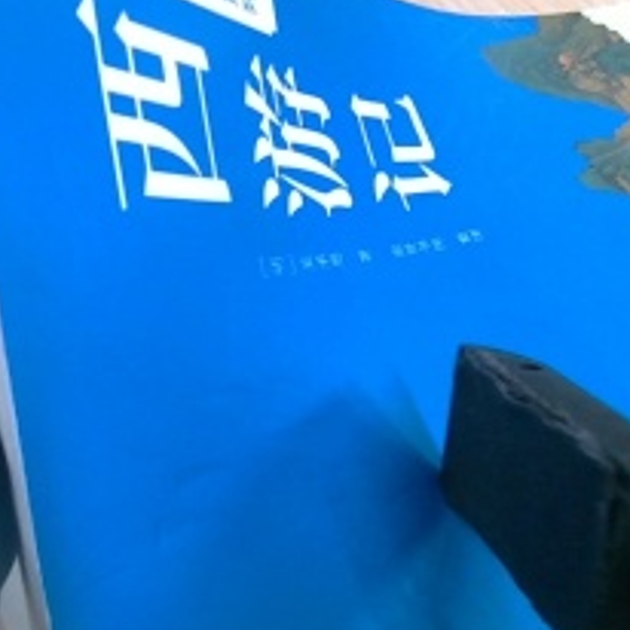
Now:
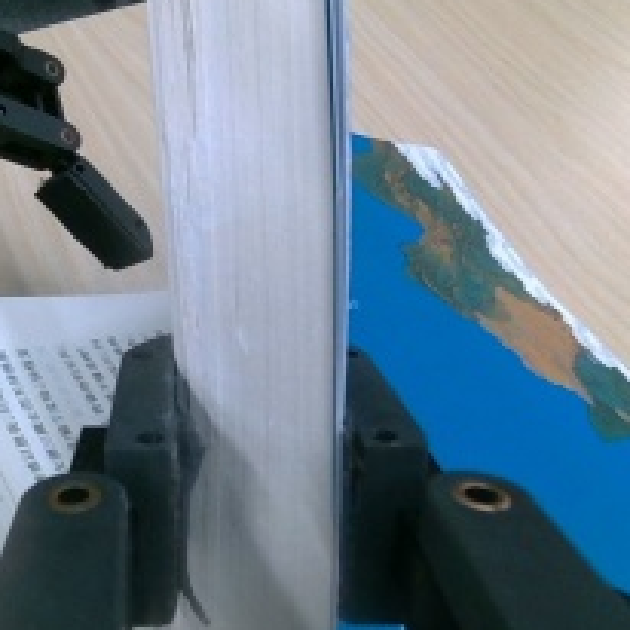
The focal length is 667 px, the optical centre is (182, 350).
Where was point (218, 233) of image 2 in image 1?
moved
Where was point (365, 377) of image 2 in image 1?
on the gripper
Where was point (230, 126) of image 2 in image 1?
moved
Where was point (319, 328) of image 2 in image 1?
moved
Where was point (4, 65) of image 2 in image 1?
moved
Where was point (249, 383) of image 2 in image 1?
moved
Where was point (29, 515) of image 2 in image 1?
on the gripper
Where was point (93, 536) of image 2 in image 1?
on the gripper
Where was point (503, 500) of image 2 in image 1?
on the gripper
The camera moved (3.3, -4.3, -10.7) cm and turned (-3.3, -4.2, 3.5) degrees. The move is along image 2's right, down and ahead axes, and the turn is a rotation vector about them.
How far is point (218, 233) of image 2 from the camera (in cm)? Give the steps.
Same point in image 1: it moved, so can't triangulate
Estimated depth ≈ 8.5 cm
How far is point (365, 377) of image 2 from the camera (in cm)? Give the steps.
Same point in image 1: it moves with the camera, so can't triangulate
Estimated depth ≈ 9.3 cm
